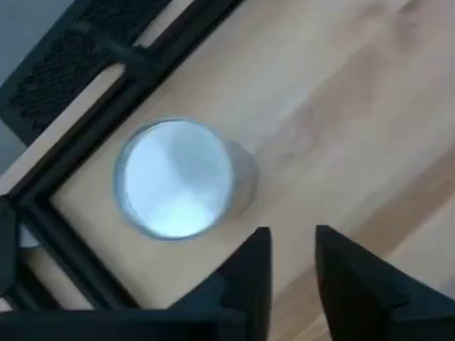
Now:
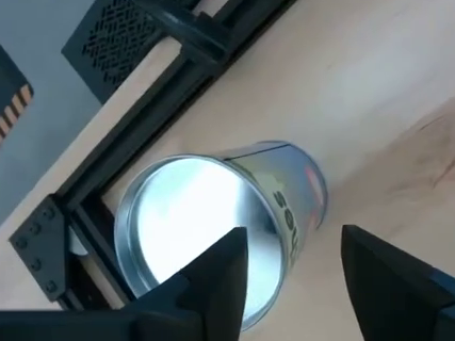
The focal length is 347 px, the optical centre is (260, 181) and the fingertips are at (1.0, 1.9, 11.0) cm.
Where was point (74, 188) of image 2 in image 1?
[23, 190]
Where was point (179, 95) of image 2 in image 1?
[120, 106]
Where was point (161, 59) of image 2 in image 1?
[106, 80]
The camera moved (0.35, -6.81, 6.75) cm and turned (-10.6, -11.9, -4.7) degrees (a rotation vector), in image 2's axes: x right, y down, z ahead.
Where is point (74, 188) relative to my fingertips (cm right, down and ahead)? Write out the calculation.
Match in image 1: (23, 190)
Lens distortion: small
Without the rotation = (23, 190) rotated by (10.6, 11.9, 4.7) degrees = (117, 113)
Parallax in y = 113 − 188 = -75 px
Pixels from centre = 113 − 181 = -68 px
Depth = (focal length × move down − pixels from centre × move ahead) / parallax = (347 × (-6.81) − (-68) × 6.75) / (-75) = (-2363.07 − (-459)) / (-75) = -1904.07 / (-75) = 25.4 cm
Right of the camera = (x − centre x) × depth / focal length = (74 − 260) × 25.4 / 347 = -13.6 cm
Down from the camera = (y − centre y) × depth / focal length = (188 − 181) × 25.4 / 347 = 0.5 cm
Offset = (right, down, depth) − fingertips = (-13.6, 0.5, 25.4) − (1.0, 1.9, 11.0) = (-14.6, -1.4, 14.4) cm
Between the fingers? no
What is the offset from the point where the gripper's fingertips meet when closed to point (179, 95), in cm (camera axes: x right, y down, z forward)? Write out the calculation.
Match in image 1: (120, 106)
Lens distortion: small
Without the rotation = (120, 106) rotated by (10.6, 11.9, 4.7) degrees = (202, 33)
Parallax in y = 33 − 95 = -62 px
Pixels from centre = 33 − 181 = -148 px
Depth = (focal length × move down − pixels from centre × move ahead) / parallax = (347 × (-6.81) − (-148) × 6.75) / (-62) = (-2363.07 − (-999)) / (-62) = -1364.07 / (-62) = 22.0 cm
Right of the camera = (x − centre x) × depth / focal length = (179 − 260) × 22.0 / 347 = -5.1 cm
Down from the camera = (y − centre y) × depth / focal length = (95 − 181) × 22.0 / 347 = -5.5 cm
Offset = (right, down, depth) − fingertips = (-5.1, -5.5, 22.0) − (1.0, 1.9, 11.0) = (-6.1, -7.4, 11.0) cm
Between the fingers? no
